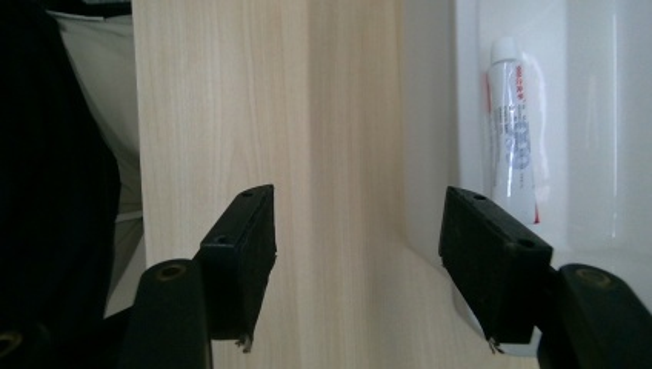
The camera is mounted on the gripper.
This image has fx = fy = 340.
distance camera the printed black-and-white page This photo doesn't show any printed black-and-white page.
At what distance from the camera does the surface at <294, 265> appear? 238mm
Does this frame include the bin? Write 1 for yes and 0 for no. 1
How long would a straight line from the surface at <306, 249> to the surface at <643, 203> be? 247mm
